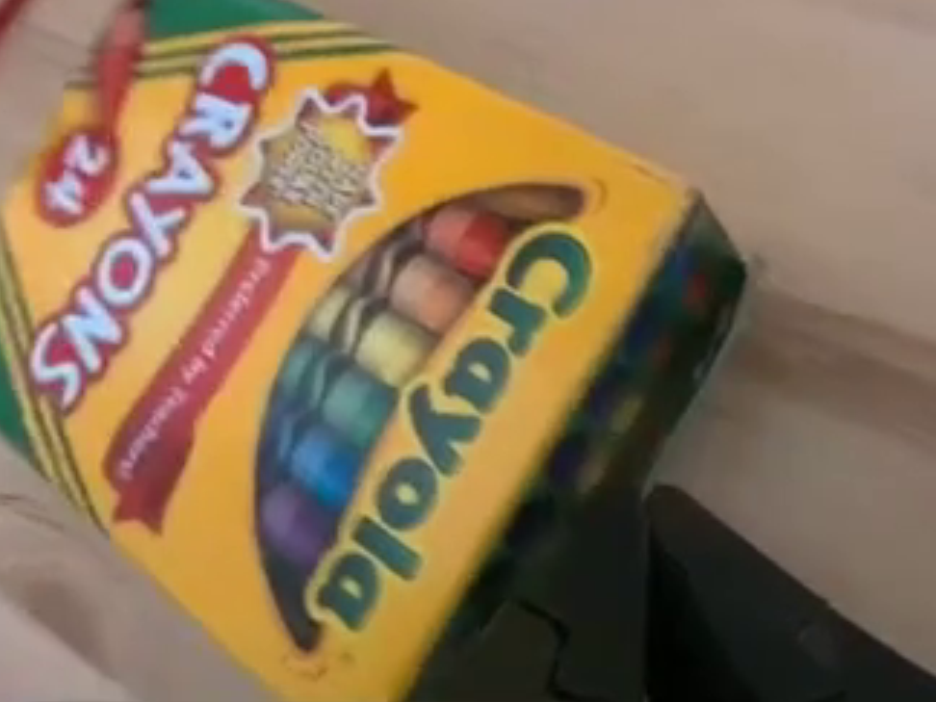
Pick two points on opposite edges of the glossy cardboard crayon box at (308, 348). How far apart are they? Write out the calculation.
Actual size ≈ 7.0 cm
Edges: (158, 578), (479, 87)
Size in pixels = √((479 − 158)² + (578 − 87)²) = 587 px
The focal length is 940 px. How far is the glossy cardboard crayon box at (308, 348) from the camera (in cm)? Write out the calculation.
Distance from the camera = focal length × actual size / size in pixels = 940 × 7.0 / 587 = 11.2 cm
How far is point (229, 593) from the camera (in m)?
0.107
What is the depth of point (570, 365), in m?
0.100
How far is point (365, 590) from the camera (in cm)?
10.2
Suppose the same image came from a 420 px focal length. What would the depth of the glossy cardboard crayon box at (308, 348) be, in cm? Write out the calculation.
Distance from the camera = focal length × actual size / size in pixels = 420 × 7.0 / 587 = 5.0 cm
